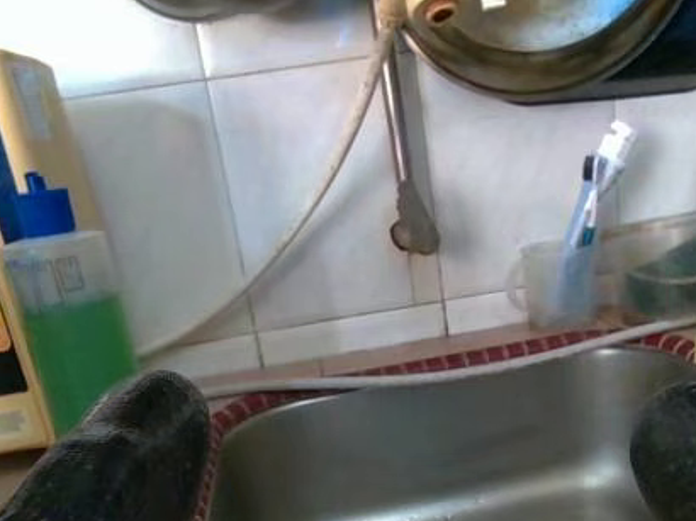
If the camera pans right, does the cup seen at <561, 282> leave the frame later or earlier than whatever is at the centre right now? later
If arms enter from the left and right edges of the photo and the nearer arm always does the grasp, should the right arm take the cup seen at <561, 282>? yes
